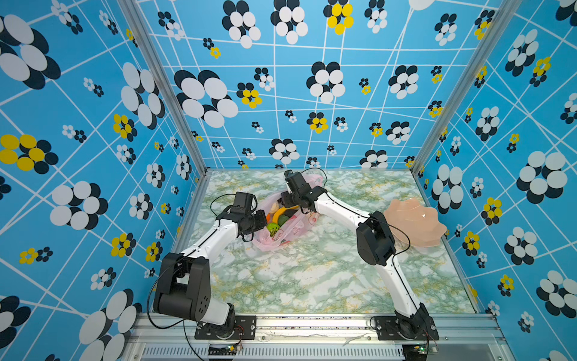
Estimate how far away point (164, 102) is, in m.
0.91
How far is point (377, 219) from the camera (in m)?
0.60
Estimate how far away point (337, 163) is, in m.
1.24
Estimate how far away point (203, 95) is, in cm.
93.8
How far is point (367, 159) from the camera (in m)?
1.22
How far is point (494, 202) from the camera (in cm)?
78.1
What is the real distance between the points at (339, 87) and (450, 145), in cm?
56.1
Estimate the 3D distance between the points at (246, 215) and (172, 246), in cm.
47.8
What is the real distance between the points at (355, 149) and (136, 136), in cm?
96.4
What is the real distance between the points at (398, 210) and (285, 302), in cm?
64.5
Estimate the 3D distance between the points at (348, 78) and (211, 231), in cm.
77.7
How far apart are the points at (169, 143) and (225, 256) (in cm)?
54.4
